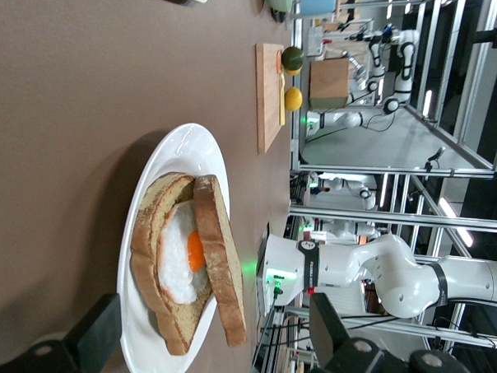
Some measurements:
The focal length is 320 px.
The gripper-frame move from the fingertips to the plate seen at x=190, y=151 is 3.3 cm left, 7.6 cm up and 14.3 cm forward.
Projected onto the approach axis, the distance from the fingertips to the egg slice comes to 9.8 cm.
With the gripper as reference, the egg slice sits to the left.
